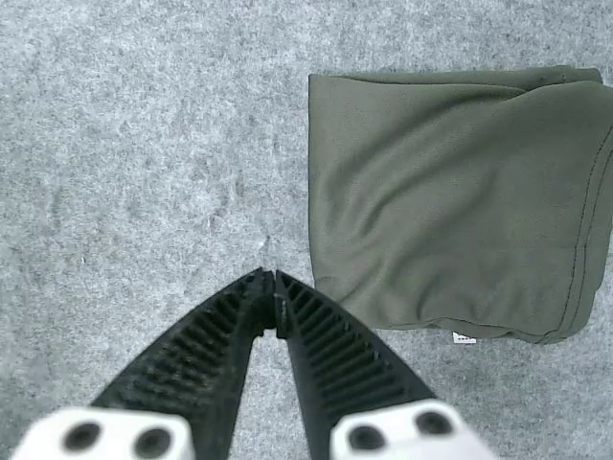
1. Estimate depth: the folded olive shirt at (x=449, y=202). I need it in inches. Number only.
9.8
2. From the camera, how far is point (x=382, y=72), in inches? Number only.
10.1
3. Need the closer of point (x=199, y=409) and point (x=223, y=34) to the camera.
point (x=199, y=409)
4. Please report the distance between the lens and point (x=20, y=192). I need it in inches. Number only.
10.4
5. Range to point (x=40, y=296), in inches? Number only.
10.7
6. How much distance separates the camera from point (x=399, y=418), in inches? Number only.
3.0
